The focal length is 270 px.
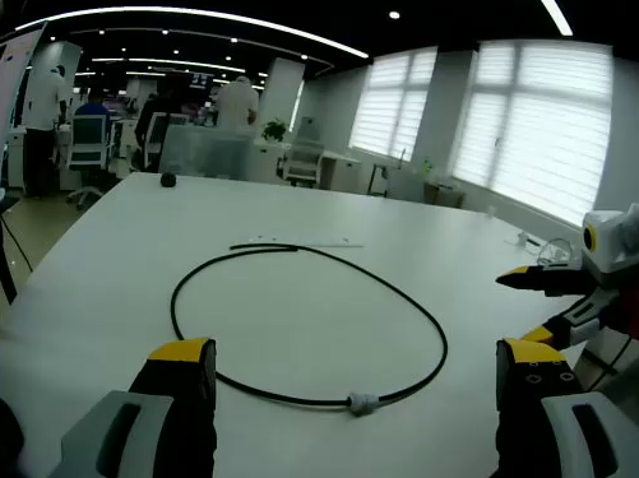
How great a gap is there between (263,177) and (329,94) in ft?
12.819

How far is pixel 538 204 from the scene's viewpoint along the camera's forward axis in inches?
74.58

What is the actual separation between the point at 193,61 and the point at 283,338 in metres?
7.414

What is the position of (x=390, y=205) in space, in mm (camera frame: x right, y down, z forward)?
(353, -164, 1304)

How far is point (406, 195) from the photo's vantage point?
73.47 inches

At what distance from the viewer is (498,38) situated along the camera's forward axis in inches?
78.66

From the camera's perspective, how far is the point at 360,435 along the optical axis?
0.218m

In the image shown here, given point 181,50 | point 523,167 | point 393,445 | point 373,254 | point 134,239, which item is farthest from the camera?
point 181,50

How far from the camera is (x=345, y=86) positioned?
5.581 metres

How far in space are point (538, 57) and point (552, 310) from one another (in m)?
2.887

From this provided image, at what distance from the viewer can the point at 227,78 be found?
5.742 m

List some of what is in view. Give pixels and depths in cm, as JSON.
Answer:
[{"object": "gland", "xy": [362, 402], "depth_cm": 24.4}]

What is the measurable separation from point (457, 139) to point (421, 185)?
1488mm

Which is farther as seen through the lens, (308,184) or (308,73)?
(308,73)

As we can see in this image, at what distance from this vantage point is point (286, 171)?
3457mm

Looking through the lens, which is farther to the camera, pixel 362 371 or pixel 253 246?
pixel 253 246

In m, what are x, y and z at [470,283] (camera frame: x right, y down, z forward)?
(0.378, 0.119, 0.605)

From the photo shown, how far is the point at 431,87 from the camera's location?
3.178 meters
